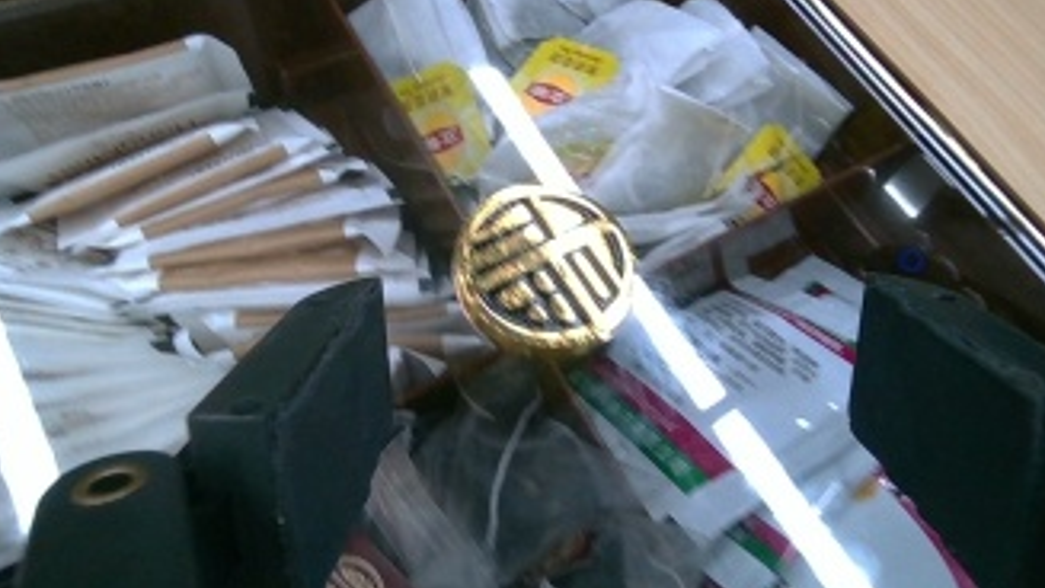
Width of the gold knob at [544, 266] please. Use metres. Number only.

0.032

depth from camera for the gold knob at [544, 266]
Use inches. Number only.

4.9

